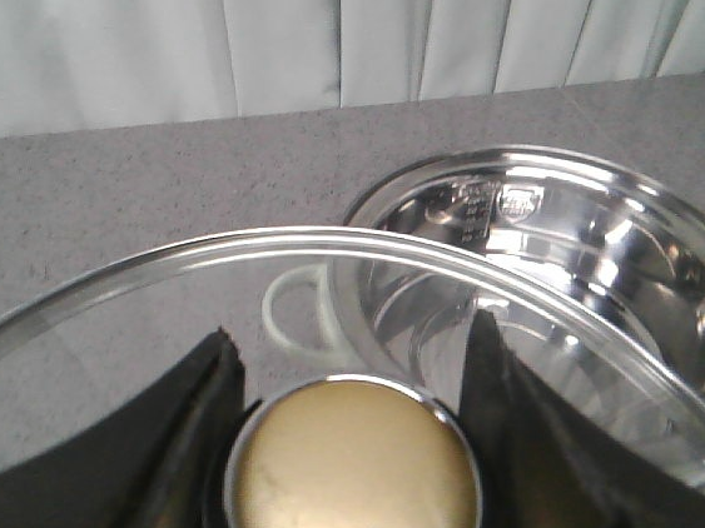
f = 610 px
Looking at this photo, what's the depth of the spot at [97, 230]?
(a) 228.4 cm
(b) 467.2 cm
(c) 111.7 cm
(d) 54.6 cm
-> (d)
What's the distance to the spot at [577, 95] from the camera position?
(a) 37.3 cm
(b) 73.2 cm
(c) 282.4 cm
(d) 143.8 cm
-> (b)
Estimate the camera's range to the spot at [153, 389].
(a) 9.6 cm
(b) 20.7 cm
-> (a)
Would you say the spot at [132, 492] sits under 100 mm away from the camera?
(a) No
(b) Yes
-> (b)
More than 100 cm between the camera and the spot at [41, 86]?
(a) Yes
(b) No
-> (b)
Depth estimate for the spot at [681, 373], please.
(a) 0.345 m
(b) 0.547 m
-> (a)
